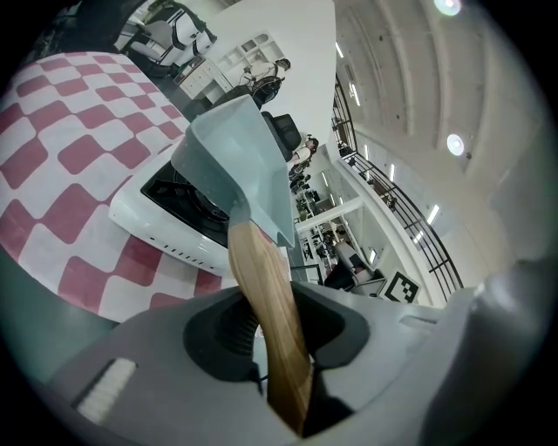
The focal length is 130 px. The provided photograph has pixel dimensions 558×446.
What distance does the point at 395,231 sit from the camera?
9.245 feet

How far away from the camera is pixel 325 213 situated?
422.8 cm

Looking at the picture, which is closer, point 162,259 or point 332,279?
point 162,259

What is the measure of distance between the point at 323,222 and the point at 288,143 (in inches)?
140.65

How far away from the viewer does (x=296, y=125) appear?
9.202ft

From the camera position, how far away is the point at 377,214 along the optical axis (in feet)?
10.929

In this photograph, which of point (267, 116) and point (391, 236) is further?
point (391, 236)

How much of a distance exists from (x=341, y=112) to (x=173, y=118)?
615.1 centimetres

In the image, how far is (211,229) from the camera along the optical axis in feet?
0.746

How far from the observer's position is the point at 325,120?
9.050 ft

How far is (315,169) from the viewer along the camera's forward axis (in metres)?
6.673

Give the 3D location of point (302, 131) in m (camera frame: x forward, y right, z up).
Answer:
(2.933, 0.704, 2.302)

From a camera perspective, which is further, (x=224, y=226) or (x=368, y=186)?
(x=368, y=186)

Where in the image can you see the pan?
[234,158]

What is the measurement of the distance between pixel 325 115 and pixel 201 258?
12.823ft

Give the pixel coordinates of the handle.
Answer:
(266, 295)

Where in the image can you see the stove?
(147, 223)

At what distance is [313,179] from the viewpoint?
7050mm

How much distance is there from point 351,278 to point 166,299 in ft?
1.130

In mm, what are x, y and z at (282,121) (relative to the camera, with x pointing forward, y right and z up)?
(993, 67, 878)
